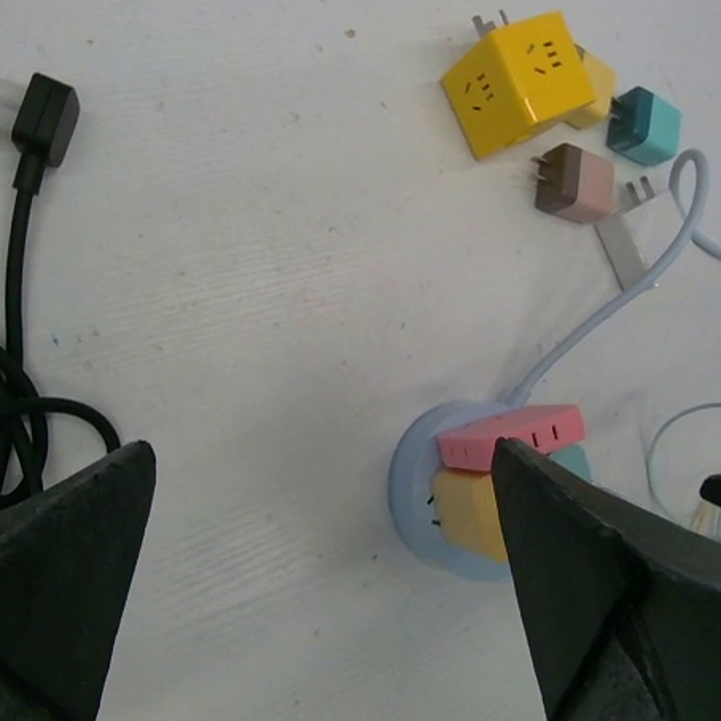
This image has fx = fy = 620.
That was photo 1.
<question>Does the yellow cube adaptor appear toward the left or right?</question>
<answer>Right.</answer>
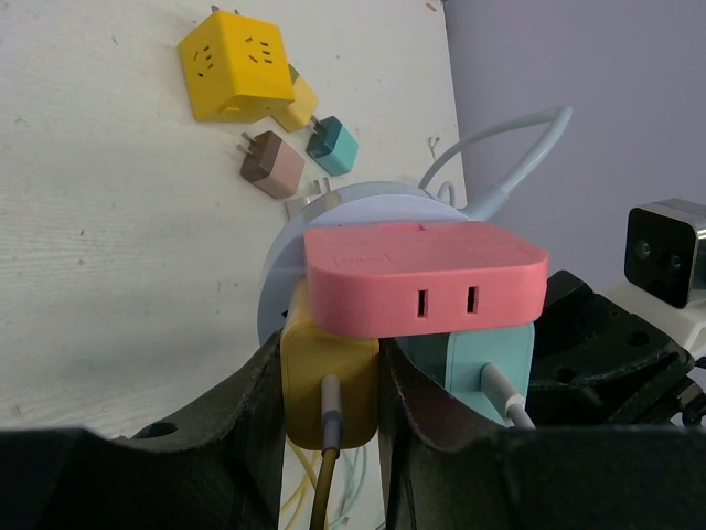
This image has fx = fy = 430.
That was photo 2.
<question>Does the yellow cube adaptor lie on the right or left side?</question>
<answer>Left.</answer>
